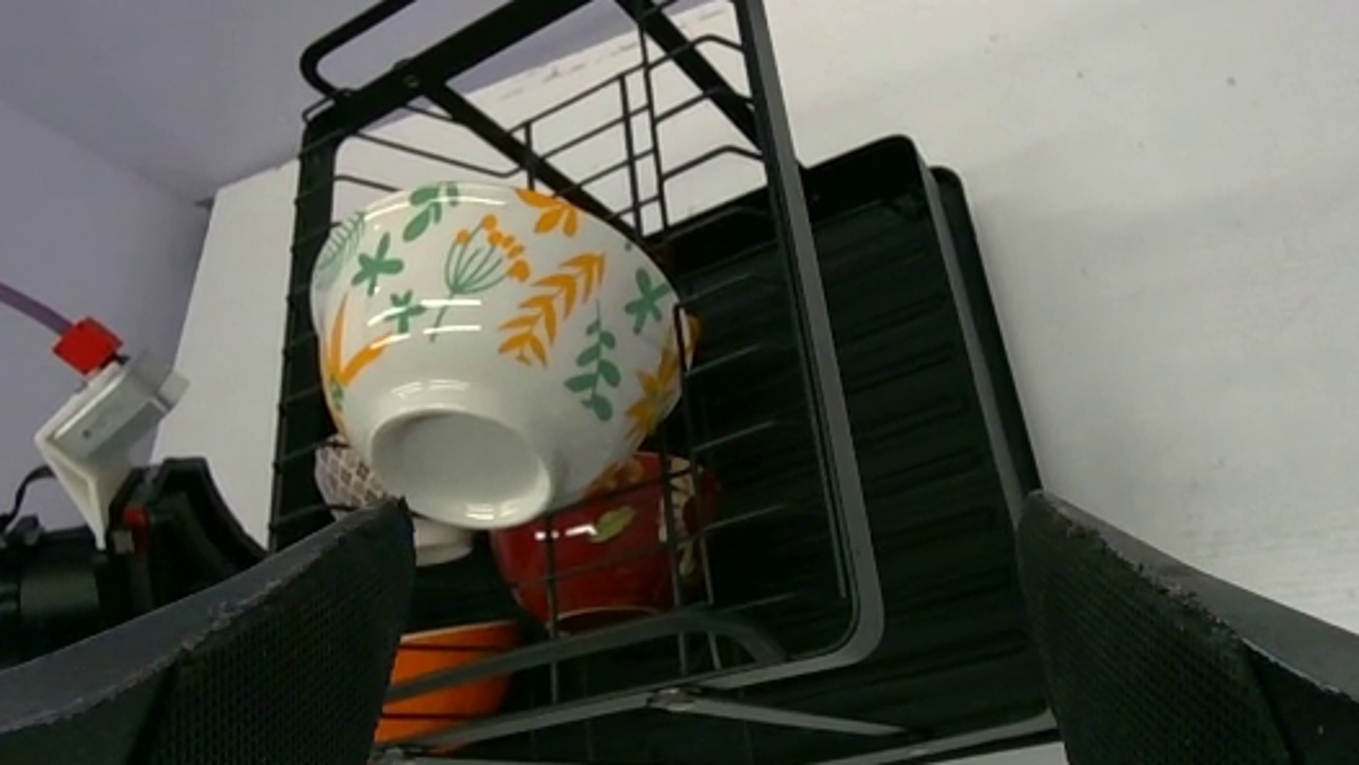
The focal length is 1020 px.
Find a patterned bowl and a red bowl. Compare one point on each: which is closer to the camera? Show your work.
Patterned bowl: at (502, 337), depth ≈ 26.4 cm
Red bowl: at (605, 549), depth ≈ 45.7 cm
Comparison: 26.4 < 45.7
Answer: patterned bowl
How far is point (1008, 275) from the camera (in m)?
0.558
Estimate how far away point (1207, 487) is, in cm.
47.0
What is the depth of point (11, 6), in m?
0.786
